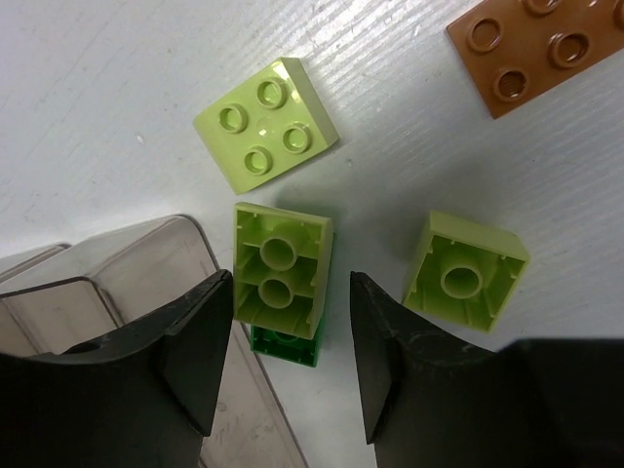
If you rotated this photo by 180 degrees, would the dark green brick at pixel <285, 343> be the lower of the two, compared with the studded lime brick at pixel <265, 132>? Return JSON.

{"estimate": "no"}

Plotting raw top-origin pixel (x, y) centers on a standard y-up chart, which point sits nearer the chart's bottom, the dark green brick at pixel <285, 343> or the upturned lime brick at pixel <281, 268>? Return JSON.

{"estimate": "the upturned lime brick"}

